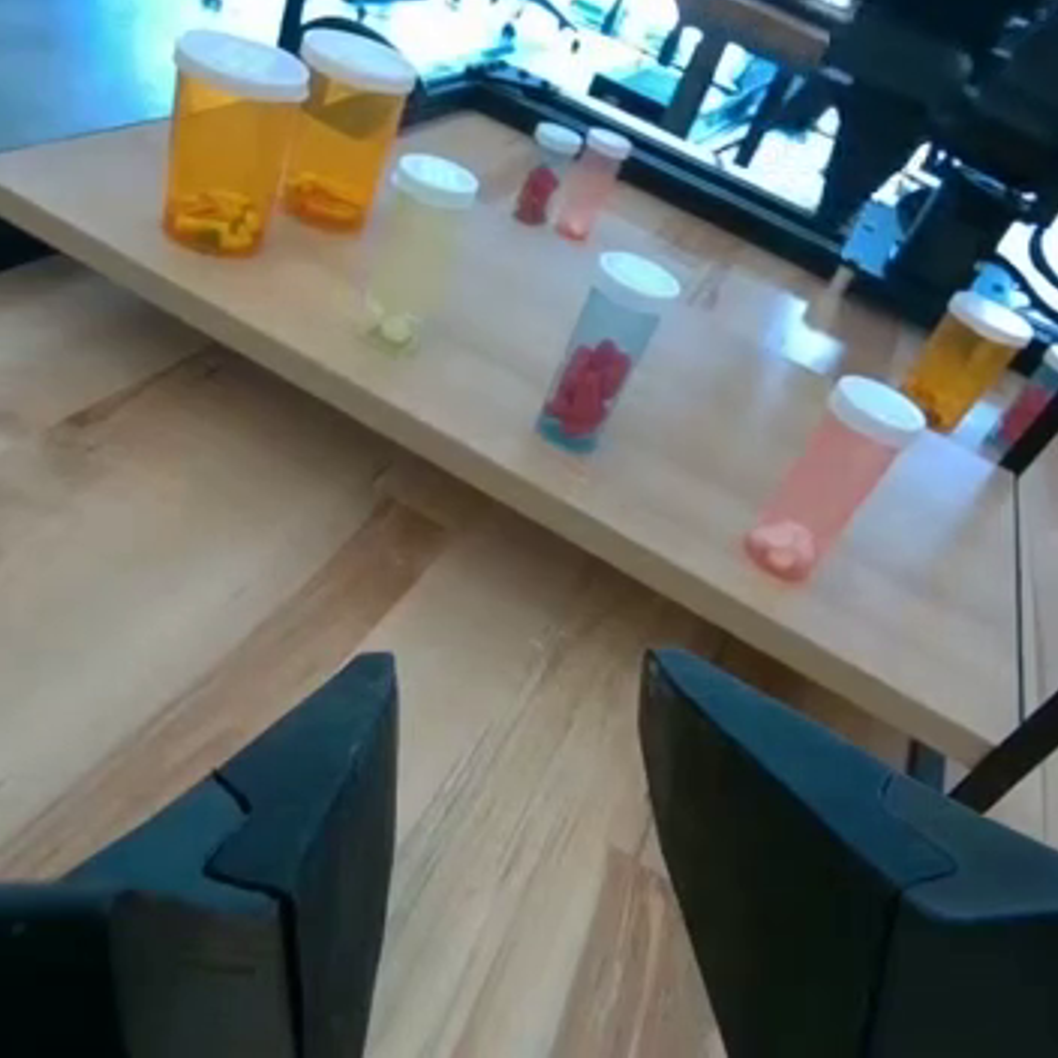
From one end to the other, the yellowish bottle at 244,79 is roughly 7.1 cm.
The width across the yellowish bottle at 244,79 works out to 3.8 cm.
